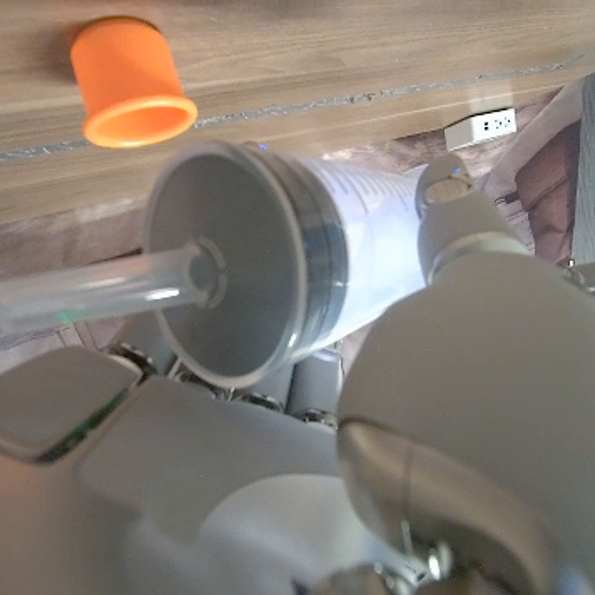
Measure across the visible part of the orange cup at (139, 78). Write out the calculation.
True span ≈ 4.6 cm
Opposite edges: (81, 89), (176, 72)
Apparent span = √((176 - 81)² + (89 - 72)²) = 97 px
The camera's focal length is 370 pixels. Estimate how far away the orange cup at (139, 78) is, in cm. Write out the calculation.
Distance from the camera = focal length · true span / apparent span = 370 · 4.6 / 97 = 17.5 cm
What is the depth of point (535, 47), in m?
0.435
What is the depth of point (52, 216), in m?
0.529
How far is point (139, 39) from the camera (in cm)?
17.8
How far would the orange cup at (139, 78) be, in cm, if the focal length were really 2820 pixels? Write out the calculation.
Distance from the camera = focal length · true span / apparent span = 2820 · 4.6 / 97 = 133.7 cm
